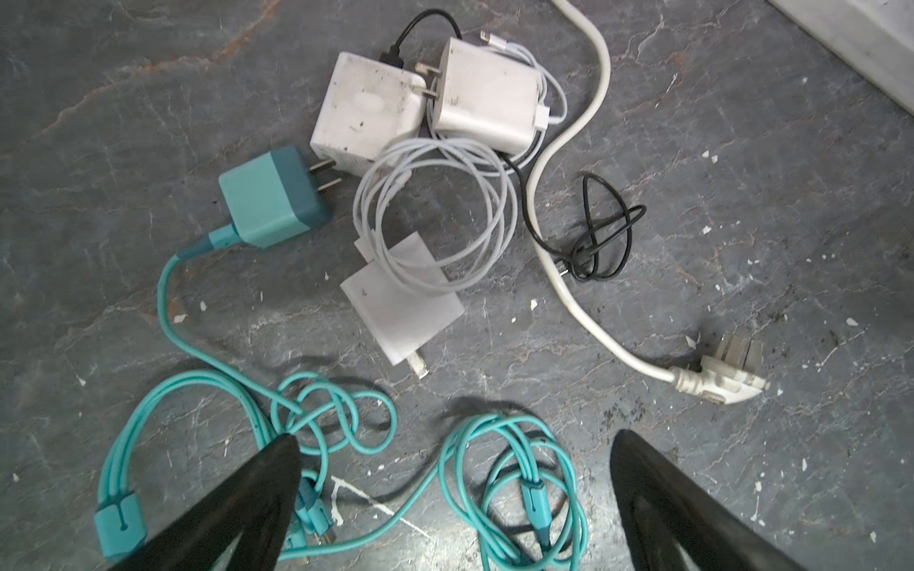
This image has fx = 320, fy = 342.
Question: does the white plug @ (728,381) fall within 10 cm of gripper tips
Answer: No.

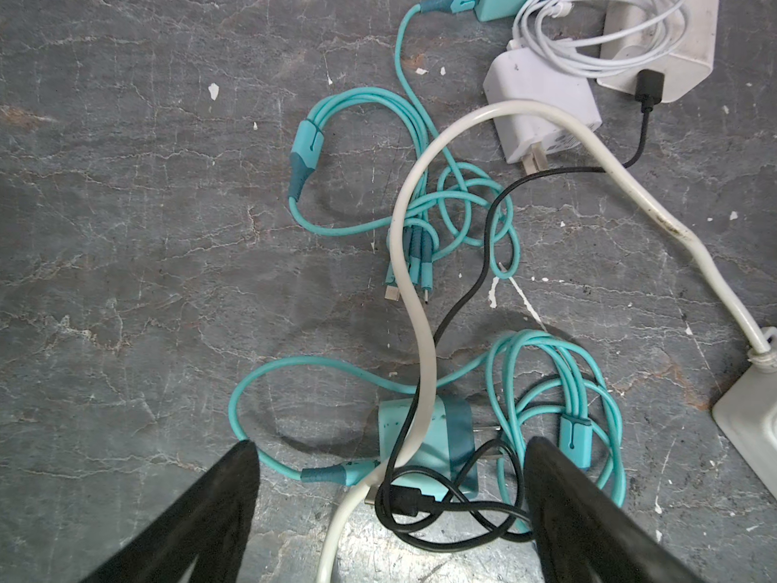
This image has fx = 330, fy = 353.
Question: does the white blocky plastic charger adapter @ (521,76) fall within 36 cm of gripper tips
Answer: Yes.

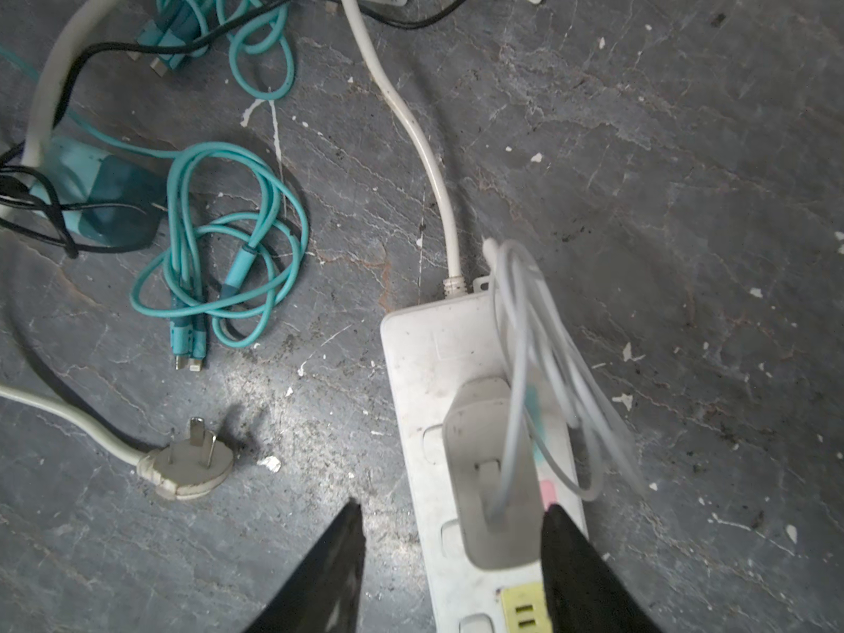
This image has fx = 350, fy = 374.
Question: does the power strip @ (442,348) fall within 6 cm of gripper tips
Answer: No.

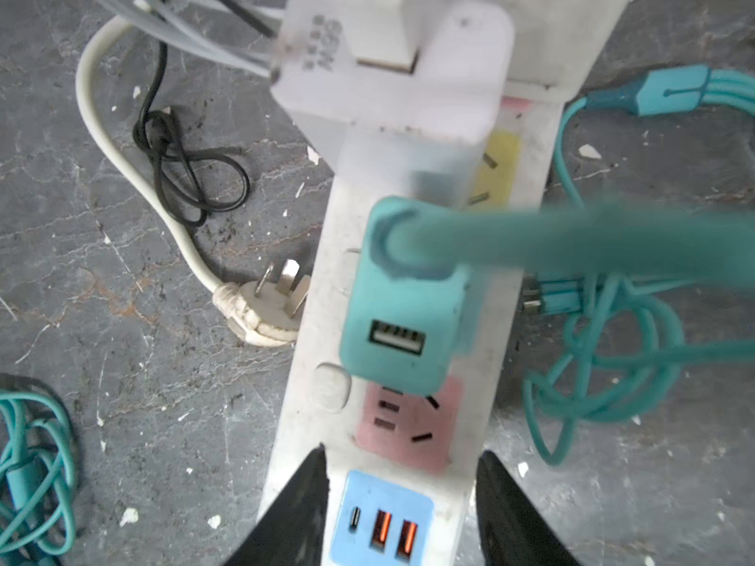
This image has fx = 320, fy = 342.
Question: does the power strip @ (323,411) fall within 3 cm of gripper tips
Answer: No.

